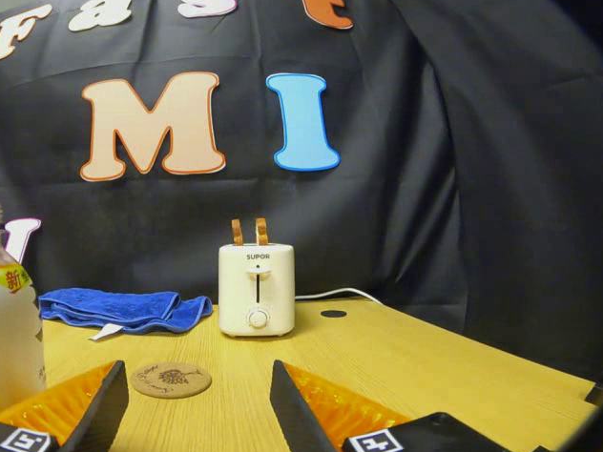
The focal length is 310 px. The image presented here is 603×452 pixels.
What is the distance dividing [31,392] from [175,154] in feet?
1.938

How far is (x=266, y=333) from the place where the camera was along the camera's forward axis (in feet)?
1.284

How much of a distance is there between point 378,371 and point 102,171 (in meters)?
0.649

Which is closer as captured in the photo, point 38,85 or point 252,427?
point 252,427

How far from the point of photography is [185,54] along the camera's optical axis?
62.1 cm

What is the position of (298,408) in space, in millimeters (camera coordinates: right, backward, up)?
(5, -104, -83)

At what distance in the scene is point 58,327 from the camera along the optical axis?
33.1 centimetres

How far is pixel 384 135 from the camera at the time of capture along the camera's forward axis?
2.248 feet

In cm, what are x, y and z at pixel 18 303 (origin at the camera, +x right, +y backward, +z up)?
(-10.7, -7.6, -3.5)

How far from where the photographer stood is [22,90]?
0.476 metres

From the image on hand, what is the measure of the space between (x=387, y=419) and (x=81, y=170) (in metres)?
0.710

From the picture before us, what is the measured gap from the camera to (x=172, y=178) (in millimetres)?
580

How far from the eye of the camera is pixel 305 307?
1.909 feet

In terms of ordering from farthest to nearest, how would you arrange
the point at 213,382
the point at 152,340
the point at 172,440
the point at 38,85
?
1. the point at 38,85
2. the point at 152,340
3. the point at 213,382
4. the point at 172,440

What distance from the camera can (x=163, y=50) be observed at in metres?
0.608

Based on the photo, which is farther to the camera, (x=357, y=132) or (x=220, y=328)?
(x=357, y=132)

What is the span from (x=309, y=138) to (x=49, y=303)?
0.645 m

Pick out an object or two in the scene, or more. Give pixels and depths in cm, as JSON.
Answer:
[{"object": "round cork coaster", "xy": [170, 380], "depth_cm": 24.7}]
